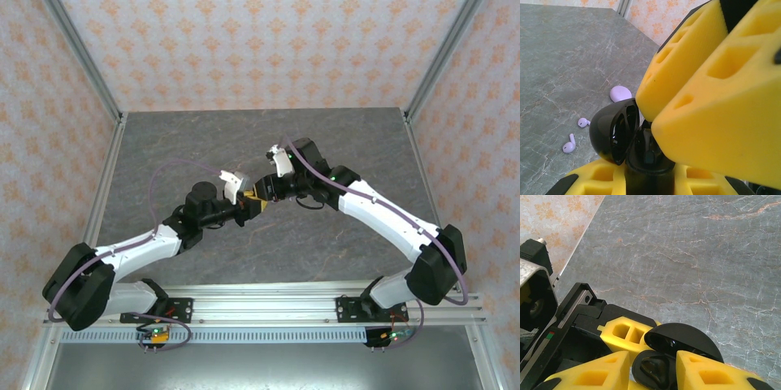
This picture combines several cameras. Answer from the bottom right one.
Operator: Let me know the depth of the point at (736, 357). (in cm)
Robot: 25.6 centimetres
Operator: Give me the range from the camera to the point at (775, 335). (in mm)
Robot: 237 millimetres
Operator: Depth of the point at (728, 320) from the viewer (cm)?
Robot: 27.4 centimetres
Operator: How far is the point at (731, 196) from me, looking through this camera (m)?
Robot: 0.323 metres
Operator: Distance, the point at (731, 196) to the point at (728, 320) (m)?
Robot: 0.231 metres
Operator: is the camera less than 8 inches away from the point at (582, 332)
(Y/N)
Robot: Y
